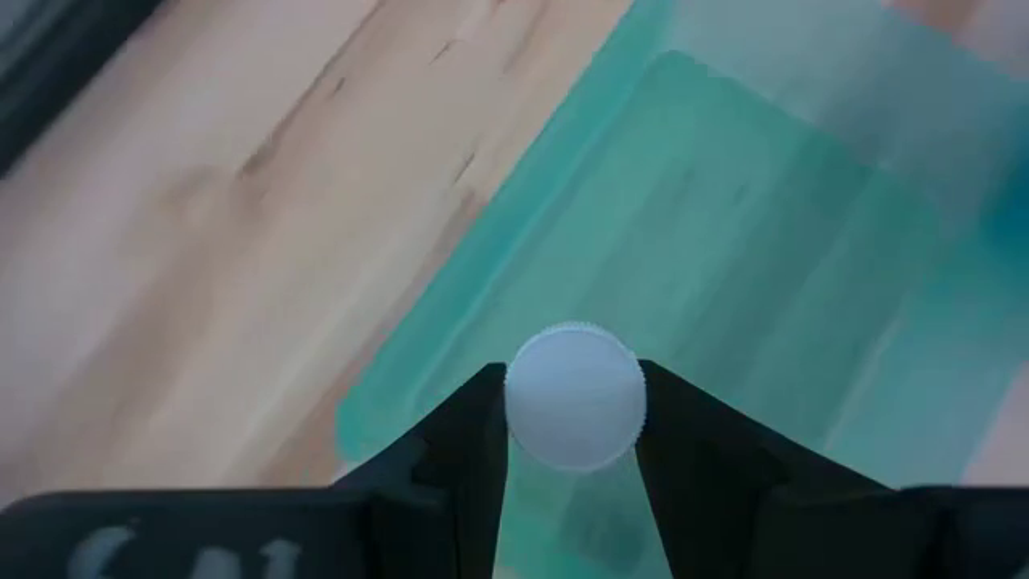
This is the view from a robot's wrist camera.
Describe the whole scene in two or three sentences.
A black gripper reaches in from the bottom of the view and holds something with a round, pale top between its two fingers. Behind it is a translucent green object, possibly a container, resting on a light wooden surface. A dark object cuts across the top left corner, and the image is somewhat blurry.
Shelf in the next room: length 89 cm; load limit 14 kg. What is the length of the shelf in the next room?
89 cm
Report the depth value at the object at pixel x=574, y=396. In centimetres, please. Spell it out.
nine centimetres
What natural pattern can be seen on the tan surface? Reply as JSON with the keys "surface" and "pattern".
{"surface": "wood", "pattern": "streaky grain with a few dark marks"}
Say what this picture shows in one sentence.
Two black gripper fingers hold an object with a round white top above a see-through green item on a wooden surface.
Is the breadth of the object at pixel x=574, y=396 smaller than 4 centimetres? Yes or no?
yes
